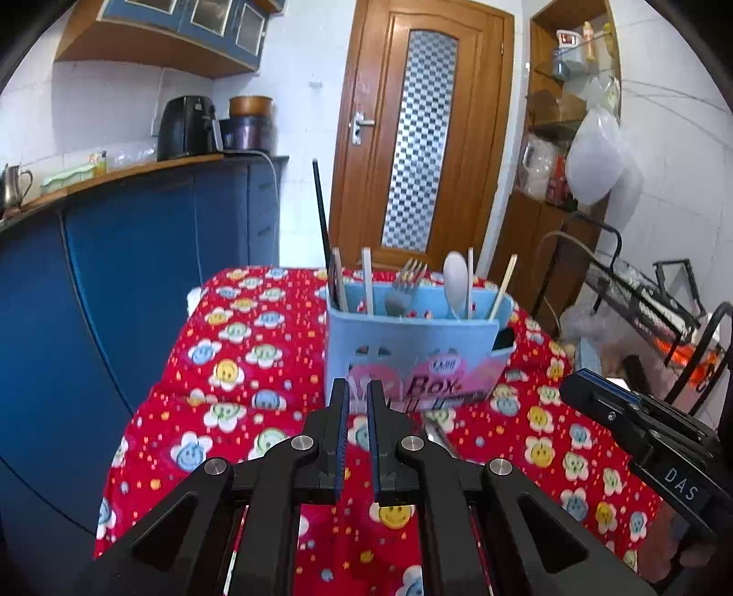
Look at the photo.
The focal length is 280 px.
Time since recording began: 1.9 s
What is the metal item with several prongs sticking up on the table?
A fork.
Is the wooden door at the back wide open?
No, the wooden door is closed.
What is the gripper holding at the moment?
The gripper does not appear to be holding anything.
What's the camera's distance to the spot at (257, 357)? [cm] No need to be exact.
About 30cm.
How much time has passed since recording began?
1.9 seconds have passed since recording began.
Is the spot at (312, 523) farther from the camera than the spot at (427, 317), or is it the other way around?
The spot at (427, 317).
